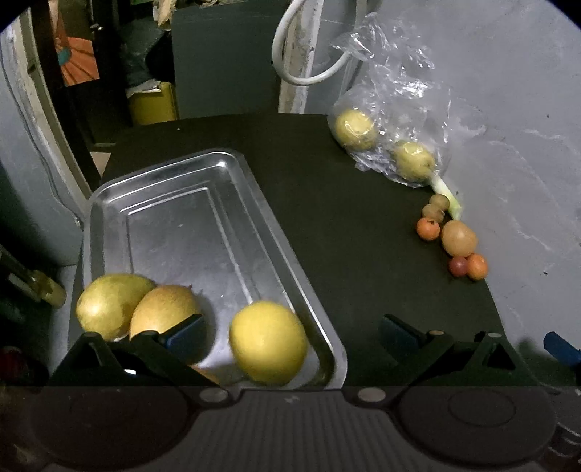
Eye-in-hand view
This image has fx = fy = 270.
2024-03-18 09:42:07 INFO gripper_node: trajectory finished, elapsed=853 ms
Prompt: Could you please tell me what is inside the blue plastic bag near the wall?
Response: The bag is clear; it holds yellowish round items.

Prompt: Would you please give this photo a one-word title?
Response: Produce

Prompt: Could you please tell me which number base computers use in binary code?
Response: Base two

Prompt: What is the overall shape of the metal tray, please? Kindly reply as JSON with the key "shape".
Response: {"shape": "rectangular"}

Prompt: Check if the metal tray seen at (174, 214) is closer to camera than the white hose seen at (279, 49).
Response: Yes.

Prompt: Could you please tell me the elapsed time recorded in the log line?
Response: The elapsed time recorded was 853 ms.

